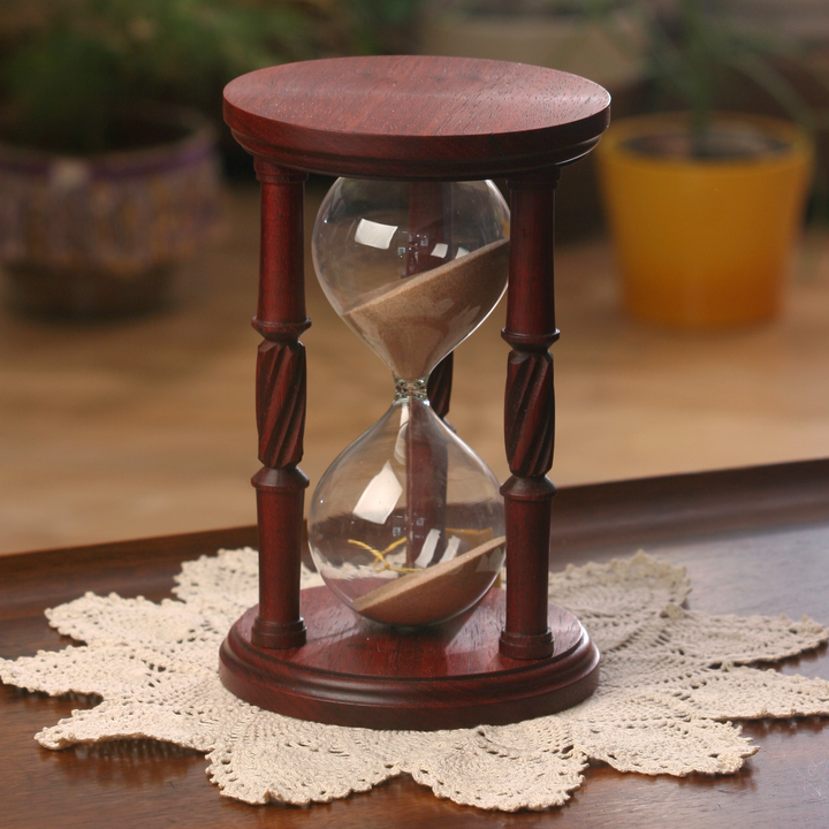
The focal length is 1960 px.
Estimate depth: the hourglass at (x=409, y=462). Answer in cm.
60.5 cm
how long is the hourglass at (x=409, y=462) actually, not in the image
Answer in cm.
19.8 cm
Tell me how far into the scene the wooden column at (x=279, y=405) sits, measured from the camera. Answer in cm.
58.1 cm
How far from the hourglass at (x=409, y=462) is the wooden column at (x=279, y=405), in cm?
4.8 cm
